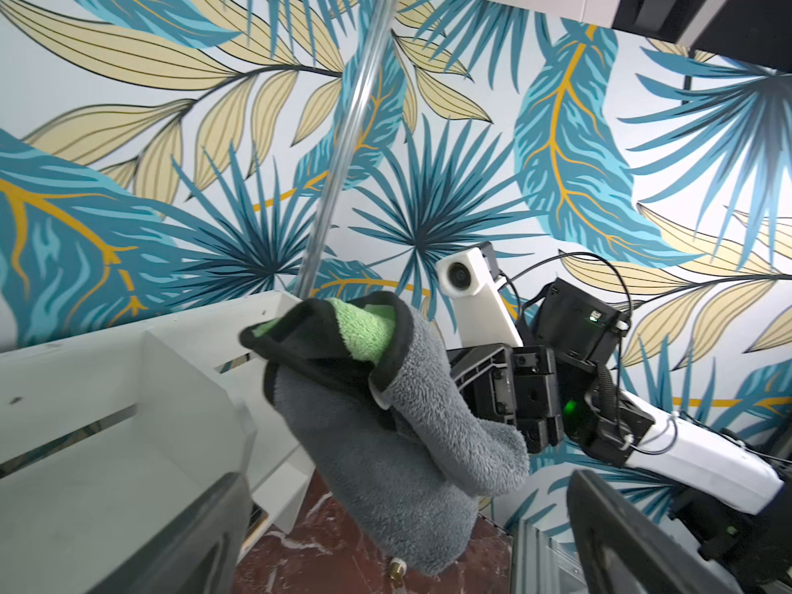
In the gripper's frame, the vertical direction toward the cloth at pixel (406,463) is down.
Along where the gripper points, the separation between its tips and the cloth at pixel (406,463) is 2.3 in.
